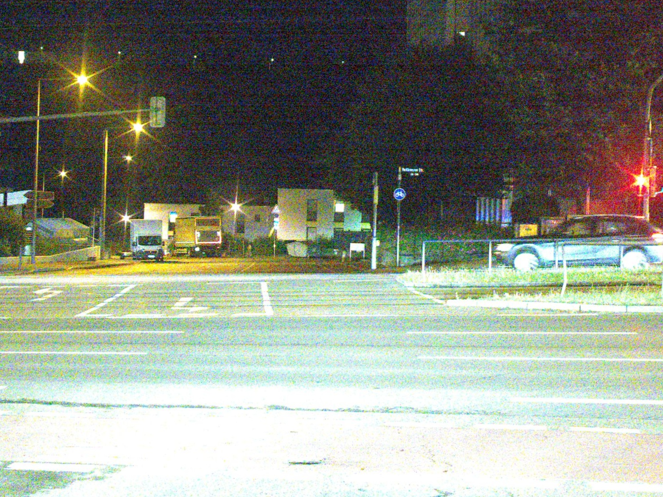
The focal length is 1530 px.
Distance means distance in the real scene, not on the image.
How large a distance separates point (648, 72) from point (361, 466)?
139 feet

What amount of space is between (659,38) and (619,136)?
138 inches

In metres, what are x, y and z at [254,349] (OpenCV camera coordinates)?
(-0.90, 1.18, 17.99)

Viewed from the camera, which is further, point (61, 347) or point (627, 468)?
point (61, 347)

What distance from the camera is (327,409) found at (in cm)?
1280

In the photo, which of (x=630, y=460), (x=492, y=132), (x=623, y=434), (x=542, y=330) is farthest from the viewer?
(x=492, y=132)

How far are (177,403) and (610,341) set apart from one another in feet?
26.2

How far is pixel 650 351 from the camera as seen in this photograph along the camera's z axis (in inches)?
705

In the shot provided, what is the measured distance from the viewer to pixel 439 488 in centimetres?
903

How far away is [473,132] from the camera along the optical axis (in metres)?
57.8

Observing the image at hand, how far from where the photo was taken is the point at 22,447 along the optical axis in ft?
33.7

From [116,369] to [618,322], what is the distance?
886 cm

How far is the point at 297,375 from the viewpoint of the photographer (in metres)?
15.3

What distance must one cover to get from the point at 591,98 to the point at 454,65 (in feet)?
25.3

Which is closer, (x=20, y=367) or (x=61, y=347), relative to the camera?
(x=20, y=367)

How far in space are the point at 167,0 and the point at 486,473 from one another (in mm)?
19668

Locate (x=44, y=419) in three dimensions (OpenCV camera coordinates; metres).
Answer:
(-2.21, 1.30, 11.81)

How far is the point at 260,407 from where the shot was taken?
42.0 feet

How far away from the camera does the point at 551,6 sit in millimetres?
54303

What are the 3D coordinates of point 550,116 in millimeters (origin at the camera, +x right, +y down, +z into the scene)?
(7403, -4419, 51626)

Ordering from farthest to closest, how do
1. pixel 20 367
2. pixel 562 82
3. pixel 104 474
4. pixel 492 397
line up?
pixel 562 82
pixel 20 367
pixel 492 397
pixel 104 474

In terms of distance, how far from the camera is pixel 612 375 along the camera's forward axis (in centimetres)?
1558

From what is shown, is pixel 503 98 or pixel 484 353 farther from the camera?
pixel 503 98
